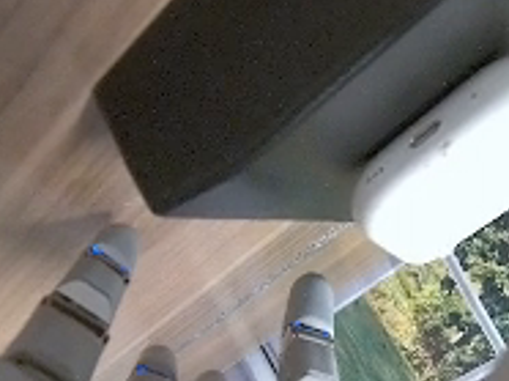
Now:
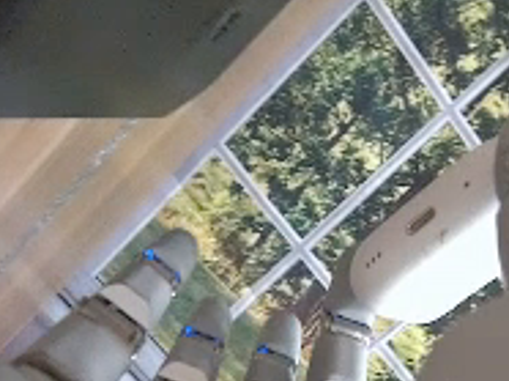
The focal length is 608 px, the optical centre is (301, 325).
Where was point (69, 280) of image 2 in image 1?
[272, 337]
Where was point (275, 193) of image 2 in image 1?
[487, 295]
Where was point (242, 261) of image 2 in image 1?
[439, 357]
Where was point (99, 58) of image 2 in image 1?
[331, 179]
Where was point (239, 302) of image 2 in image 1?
out of view
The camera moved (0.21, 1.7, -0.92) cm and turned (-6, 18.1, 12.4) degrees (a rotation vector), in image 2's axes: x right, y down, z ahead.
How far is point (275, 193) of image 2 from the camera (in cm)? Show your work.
Match in image 1: (487, 295)
Lens distortion: small, but non-square pixels can throw off triangulation
Depth ≈ 62.8 cm
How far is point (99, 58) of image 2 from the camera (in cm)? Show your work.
Match in image 1: (331, 179)
Lens distortion: small, but non-square pixels can throw off triangulation
Depth ≈ 16.0 cm
